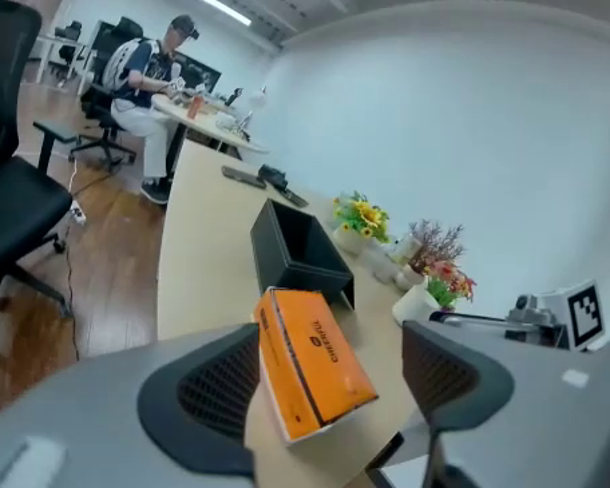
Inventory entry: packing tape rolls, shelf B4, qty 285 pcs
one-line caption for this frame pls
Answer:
A two-jawed gripper reaches around an orange box on an office desk that also holds a black open box and potted flowers.
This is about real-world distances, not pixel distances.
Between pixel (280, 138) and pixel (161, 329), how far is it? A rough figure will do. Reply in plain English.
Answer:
Between pixel (161, 329) and pixel (280, 138), the distance is 2614 mm.
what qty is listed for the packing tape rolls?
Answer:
285 pcs
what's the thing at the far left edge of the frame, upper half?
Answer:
a black office chair
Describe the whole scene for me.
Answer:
A gripper with two dark jaws is positioned around an orange and white box on a light wood desk, with an open black box just behind it. Potted flowers stand along the right side of the desk, near a plain pale wall. In the background at upper left, a person wearing a cap or headset sits at another table, with office chairs on a wooden floor.
